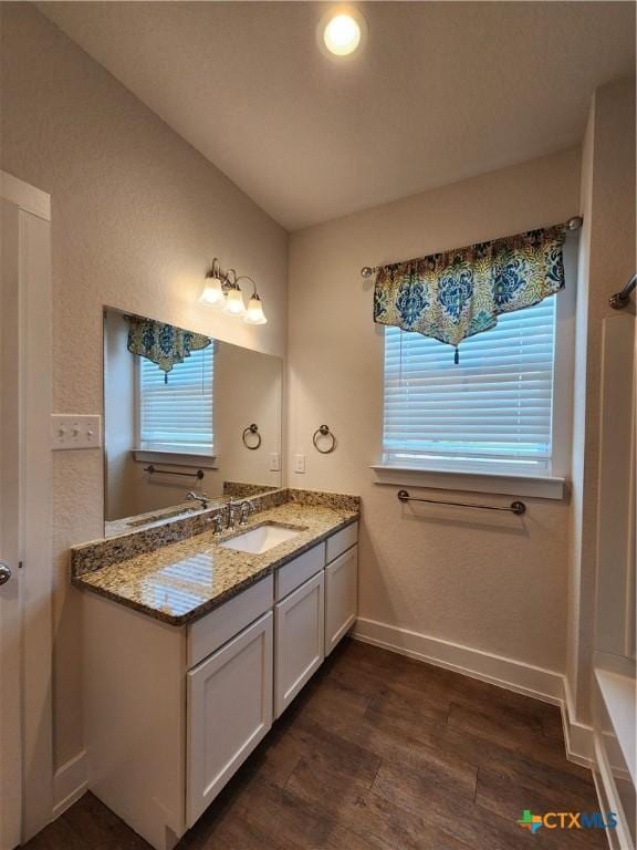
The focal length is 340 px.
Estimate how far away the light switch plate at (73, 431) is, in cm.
120.7
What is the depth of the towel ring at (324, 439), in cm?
223.6
